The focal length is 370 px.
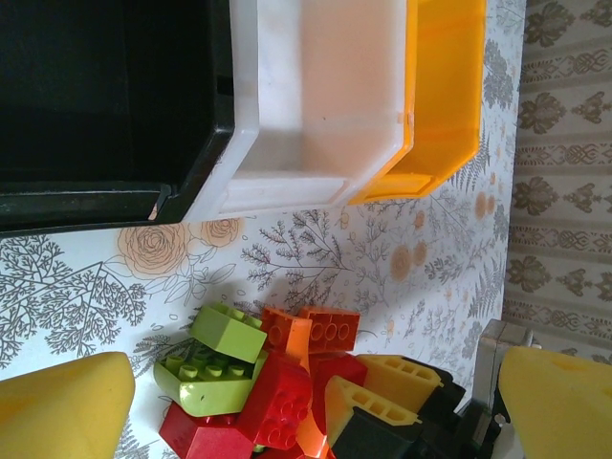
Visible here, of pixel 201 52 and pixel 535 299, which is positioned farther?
pixel 535 299

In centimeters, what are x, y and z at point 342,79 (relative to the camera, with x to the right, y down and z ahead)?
(2.2, -9.8, 24.2)

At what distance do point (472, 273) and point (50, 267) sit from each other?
513 mm

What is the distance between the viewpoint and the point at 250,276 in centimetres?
25.3

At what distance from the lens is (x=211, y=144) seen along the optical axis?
14.3 centimetres

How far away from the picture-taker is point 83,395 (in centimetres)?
7.6

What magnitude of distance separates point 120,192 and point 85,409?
0.092 m

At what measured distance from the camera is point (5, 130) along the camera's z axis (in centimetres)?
15.3

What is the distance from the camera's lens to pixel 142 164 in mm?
183

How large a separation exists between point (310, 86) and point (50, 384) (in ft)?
0.779

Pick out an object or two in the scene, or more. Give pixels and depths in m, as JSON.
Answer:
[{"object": "black bin", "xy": [96, 206], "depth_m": 0.146}, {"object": "white bin", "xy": [287, 182], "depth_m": 0.209}]

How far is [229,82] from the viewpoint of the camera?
13.9cm

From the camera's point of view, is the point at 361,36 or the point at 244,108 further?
the point at 361,36

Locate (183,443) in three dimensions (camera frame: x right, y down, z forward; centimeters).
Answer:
(-6.9, 11.7, 20.2)

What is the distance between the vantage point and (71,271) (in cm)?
17.7

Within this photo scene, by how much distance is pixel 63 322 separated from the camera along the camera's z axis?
177mm

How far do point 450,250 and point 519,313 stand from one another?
1.050 feet

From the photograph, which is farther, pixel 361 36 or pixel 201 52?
pixel 361 36
